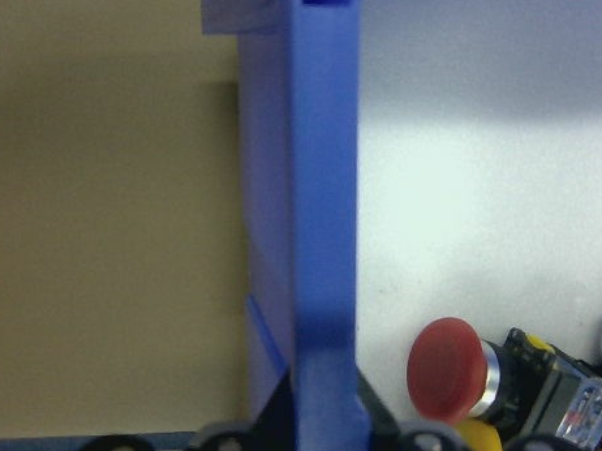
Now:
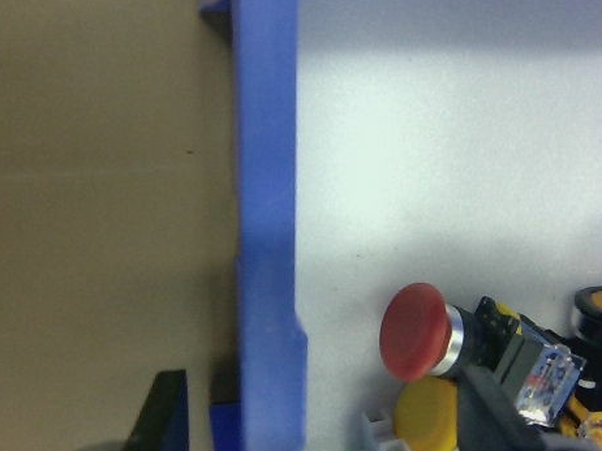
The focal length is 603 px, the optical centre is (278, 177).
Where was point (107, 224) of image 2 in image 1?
[152, 7]
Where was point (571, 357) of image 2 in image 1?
moved
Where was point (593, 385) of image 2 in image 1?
moved
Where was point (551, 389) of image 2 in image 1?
moved
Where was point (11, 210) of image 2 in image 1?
out of view
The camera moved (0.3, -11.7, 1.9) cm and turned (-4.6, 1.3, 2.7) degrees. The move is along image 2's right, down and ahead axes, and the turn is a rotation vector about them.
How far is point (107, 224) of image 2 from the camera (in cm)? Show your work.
Match in image 1: (152, 7)
Lens distortion: small
With the camera's turn undone = (152, 7) rotated by (4.6, -1.3, -2.7) degrees = (125, -41)
Shift in y = -41 − 224 = -265 px
Pixels from centre = -41 − 177 = -218 px
Depth = (focal length × move down − pixels from centre × move ahead) / shift = (603 × (-11.7) − (-218) × 1.9) / (-265) = (-7055.1 − (-414.2)) / (-265) = -6640.9 / (-265) = 25.1 cm
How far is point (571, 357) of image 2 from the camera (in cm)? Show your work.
Match in image 1: it moved, so can't triangulate
Depth ≈ 24.2 cm
